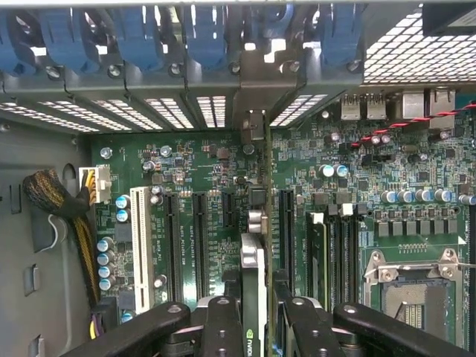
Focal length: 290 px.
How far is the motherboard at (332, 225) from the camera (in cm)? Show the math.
Physical size ≈ 27.4 cm
Opposite edges: (95, 218), (469, 230)
Apparent size = sqrt((469 - 95)^2 + (230 - 218)^2) = 374 px
Depth = focal length * physical size / apparent size = 290 * 27.4 / 374 = 21.2 cm
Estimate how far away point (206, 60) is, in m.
0.092
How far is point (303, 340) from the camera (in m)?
0.079
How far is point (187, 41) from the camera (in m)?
0.085
